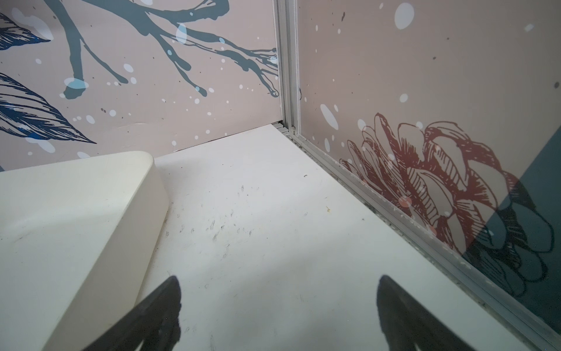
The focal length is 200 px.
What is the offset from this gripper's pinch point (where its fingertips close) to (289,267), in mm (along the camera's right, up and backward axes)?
(11, -43, -115)

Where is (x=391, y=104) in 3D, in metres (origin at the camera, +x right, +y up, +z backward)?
(0.156, 0.089, -0.273)

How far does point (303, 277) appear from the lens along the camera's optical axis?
20.2 centimetres

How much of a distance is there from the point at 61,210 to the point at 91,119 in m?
0.19

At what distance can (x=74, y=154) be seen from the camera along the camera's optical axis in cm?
38.8

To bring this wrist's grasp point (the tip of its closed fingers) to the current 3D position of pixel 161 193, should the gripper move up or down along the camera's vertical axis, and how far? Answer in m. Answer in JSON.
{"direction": "up", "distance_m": 0.025}

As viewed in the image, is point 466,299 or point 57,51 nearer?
point 466,299

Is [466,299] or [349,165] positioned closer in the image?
[466,299]

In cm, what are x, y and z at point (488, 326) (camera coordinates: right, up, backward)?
(17.1, -11.6, -16.1)

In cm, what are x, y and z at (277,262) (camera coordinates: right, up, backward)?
(-0.1, -9.1, -21.6)

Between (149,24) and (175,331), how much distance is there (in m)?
0.45

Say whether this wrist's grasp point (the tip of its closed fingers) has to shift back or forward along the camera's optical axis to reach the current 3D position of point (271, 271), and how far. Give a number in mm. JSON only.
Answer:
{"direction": "forward", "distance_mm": 114}

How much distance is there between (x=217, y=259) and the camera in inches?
8.78

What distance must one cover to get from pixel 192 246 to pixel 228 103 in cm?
33.4

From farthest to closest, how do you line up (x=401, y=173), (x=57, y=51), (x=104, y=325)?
(x=57, y=51) → (x=401, y=173) → (x=104, y=325)

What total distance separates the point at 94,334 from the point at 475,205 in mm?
367

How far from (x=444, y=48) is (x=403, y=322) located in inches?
9.58

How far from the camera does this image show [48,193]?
264 mm

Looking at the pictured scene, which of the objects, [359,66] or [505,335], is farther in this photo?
[359,66]

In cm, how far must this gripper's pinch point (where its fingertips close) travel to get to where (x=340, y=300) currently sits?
12.0

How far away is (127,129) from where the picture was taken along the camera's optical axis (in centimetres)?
40.9

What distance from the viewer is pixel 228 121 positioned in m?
0.49

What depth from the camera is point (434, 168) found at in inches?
9.79

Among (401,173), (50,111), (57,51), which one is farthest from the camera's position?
(50,111)

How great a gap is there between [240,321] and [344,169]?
0.32 meters

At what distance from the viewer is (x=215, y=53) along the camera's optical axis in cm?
41.4

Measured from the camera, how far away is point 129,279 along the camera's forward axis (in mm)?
184
